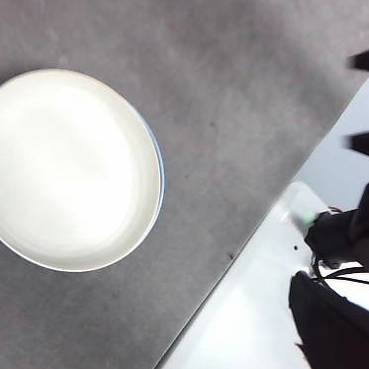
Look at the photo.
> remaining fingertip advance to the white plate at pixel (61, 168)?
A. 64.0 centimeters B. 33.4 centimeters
B
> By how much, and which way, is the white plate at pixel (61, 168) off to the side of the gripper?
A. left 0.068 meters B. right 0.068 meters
A
